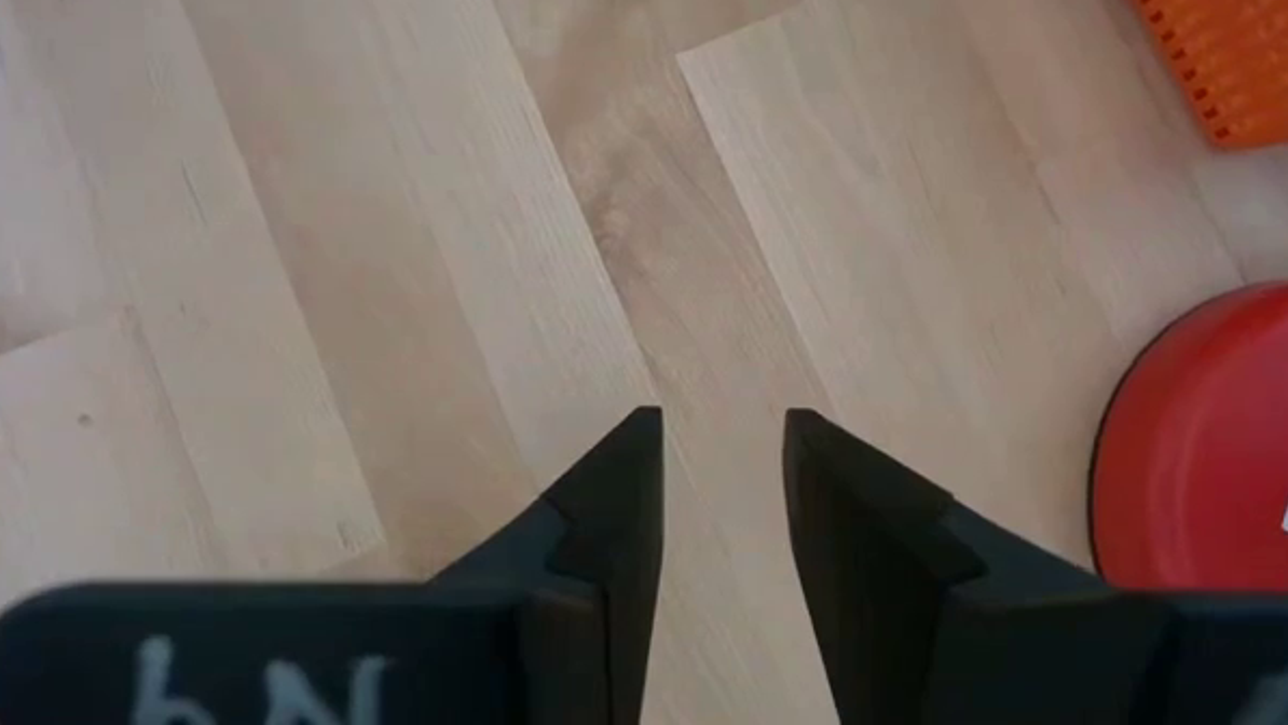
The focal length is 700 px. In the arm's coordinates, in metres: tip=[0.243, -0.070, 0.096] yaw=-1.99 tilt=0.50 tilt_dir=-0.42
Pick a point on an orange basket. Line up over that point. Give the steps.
Orange basket: pixel (1245, 9)
Spot straight below the gripper: (698, 448)
Gap right in the picture ≈ 0.150 m
Gap up in the picture ≈ 0.121 m
Picture right, in the arm's axes = (cos(yaw), sin(yaw)) = (cos(-1.99), sin(-1.99)) = (-0.407, -0.913)
Picture up, in the arm's axes = (-sin(yaw), cos(yaw)) = (0.913, -0.407)
Move = gap right * picture right + gap up * picture up = 0.150 * (-0.407, -0.913) + 0.121 * (0.913, -0.407) = (0.049, -0.186) m
Target = tip + move = (0.243, -0.070) + (0.049, -0.186) = (0.292, -0.256) m
Length of the move = sqrt(0.049^2 + (-0.186)^2) = 0.192 m
Already lined up (within 0.02 m)? 0.192 >= 0.02, so no
